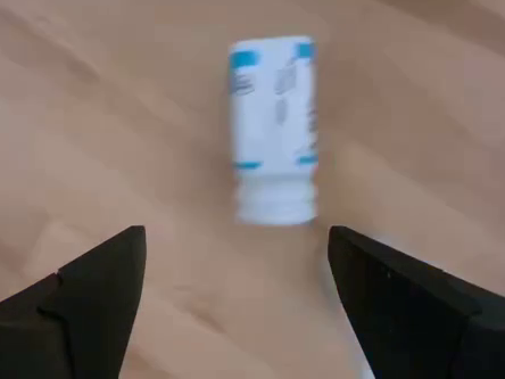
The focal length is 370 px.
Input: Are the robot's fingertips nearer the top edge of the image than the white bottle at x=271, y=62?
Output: No.
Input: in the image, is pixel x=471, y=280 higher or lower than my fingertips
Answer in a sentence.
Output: In the image, pixel x=471, y=280 appears lower than the fingertips.
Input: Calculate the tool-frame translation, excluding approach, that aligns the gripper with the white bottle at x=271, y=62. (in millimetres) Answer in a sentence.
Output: That's 17 mm right and 46 mm up.
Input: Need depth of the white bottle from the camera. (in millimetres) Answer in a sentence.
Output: The white bottle sits about 156 mm away.
